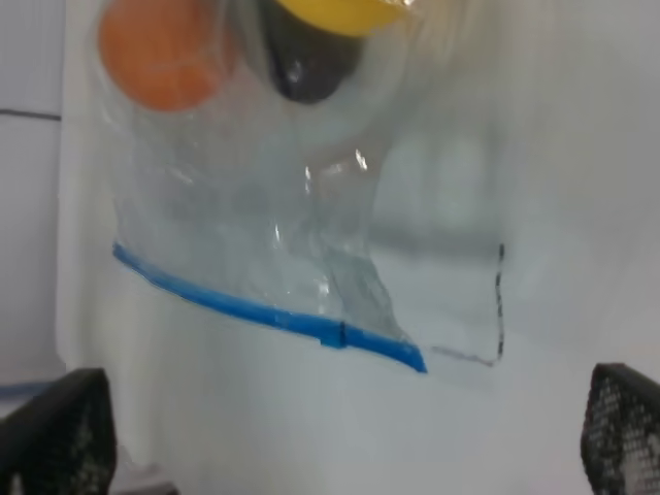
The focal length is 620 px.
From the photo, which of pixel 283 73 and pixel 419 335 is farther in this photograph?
pixel 283 73

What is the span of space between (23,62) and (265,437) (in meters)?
0.76

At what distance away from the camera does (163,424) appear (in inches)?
20.43

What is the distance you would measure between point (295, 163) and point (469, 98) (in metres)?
0.13

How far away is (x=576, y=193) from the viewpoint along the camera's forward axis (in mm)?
198

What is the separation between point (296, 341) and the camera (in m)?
0.34

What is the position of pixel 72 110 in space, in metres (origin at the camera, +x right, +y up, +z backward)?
(-0.346, 0.191, -0.850)

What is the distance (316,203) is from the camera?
0.32 metres

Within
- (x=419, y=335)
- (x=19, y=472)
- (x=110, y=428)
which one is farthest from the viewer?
(x=419, y=335)

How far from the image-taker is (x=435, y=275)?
250mm

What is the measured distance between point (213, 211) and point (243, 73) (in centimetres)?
9.7

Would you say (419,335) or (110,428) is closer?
(110,428)

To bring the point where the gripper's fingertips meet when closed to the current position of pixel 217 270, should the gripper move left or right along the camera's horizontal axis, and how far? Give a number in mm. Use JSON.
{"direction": "left", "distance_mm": 80}

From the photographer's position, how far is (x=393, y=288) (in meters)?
0.27

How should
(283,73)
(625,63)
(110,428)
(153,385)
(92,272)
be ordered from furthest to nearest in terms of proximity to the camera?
(92,272) → (153,385) → (283,73) → (625,63) → (110,428)

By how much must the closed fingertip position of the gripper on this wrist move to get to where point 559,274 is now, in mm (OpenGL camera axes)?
(70, 23, -82)

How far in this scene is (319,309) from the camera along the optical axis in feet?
1.04

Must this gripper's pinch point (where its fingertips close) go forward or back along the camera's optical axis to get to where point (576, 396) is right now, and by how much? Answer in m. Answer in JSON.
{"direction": "forward", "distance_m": 0.075}

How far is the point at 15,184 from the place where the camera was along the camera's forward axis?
891 mm

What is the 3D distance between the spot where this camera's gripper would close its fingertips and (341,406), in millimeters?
188

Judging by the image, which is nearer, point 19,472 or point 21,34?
point 19,472

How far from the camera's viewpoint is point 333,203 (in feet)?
1.02

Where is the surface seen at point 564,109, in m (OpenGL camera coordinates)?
(0.076, 0.046, -0.203)

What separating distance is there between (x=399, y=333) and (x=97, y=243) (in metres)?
0.55

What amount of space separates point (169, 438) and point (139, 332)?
0.388 feet

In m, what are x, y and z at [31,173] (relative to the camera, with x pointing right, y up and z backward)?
(-0.425, 0.112, -0.898)

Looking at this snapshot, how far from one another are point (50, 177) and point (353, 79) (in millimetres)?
739
